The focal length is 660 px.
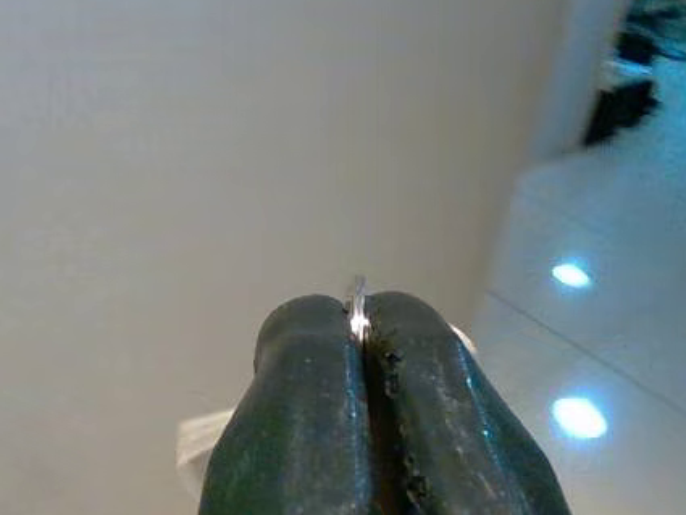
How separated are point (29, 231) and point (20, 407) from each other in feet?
0.463

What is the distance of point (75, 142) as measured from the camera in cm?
40.0

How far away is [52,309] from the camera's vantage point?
17.42 inches

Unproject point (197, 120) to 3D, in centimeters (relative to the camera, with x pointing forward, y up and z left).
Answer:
(45.3, 9.6, 10.2)

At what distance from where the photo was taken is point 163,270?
49.4cm

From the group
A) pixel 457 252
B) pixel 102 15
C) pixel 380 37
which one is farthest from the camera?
pixel 457 252

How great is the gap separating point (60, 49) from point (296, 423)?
1.217 ft

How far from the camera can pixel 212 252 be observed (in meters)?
0.519

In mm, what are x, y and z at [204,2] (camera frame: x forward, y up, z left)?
(415, 164, 90)

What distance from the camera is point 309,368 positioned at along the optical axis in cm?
6.8

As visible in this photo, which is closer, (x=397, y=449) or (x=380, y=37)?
(x=397, y=449)

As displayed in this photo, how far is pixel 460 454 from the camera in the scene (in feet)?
0.202

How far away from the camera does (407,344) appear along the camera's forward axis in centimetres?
7.3

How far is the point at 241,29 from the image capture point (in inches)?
17.48

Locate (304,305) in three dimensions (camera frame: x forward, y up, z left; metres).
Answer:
(0.083, -0.006, 0.005)

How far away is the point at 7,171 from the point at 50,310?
0.109 meters

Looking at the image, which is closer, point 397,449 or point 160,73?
point 397,449

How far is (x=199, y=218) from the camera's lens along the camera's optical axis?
49.5 cm

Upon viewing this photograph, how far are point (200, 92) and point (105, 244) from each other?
0.125 m

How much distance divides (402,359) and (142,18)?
1.248 ft

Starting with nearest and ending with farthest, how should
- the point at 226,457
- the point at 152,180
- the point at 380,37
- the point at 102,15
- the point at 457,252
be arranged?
the point at 226,457 < the point at 102,15 < the point at 152,180 < the point at 380,37 < the point at 457,252

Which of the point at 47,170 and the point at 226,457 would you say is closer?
the point at 226,457

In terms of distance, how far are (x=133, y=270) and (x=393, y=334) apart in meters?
0.429
